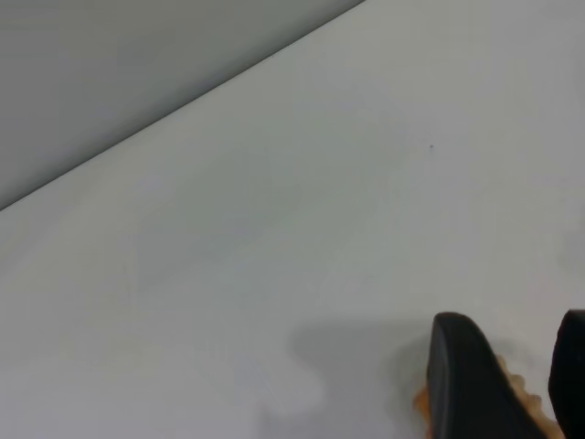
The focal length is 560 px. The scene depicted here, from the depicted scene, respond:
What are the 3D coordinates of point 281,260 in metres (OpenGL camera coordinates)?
(-0.011, -0.023, -0.381)

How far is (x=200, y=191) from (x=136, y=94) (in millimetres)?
86

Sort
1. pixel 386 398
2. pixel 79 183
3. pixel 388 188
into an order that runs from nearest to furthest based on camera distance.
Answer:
pixel 386 398 → pixel 388 188 → pixel 79 183

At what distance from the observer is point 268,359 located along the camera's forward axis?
0.364m

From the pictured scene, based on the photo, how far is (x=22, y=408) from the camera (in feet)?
1.256

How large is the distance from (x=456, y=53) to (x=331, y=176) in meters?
0.125

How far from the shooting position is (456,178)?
374 mm

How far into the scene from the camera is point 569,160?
36.5 cm

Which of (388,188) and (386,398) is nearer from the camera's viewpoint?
(386,398)

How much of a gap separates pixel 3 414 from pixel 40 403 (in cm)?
2.8

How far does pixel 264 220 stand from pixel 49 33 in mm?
173

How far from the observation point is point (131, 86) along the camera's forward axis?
1.323 feet

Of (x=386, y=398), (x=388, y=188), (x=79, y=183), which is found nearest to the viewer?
(x=386, y=398)

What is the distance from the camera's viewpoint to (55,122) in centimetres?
39.5

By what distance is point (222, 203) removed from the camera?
0.400m

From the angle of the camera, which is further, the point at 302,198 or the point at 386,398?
the point at 302,198

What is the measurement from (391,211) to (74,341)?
236 millimetres

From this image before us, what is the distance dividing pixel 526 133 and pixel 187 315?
25.7cm

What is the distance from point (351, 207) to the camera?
0.382m

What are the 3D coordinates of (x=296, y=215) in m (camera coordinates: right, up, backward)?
(-0.001, 0.007, -0.387)

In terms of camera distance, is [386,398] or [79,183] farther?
[79,183]

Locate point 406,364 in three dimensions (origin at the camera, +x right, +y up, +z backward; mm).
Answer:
(67, -86, -348)

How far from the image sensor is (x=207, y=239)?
0.395m
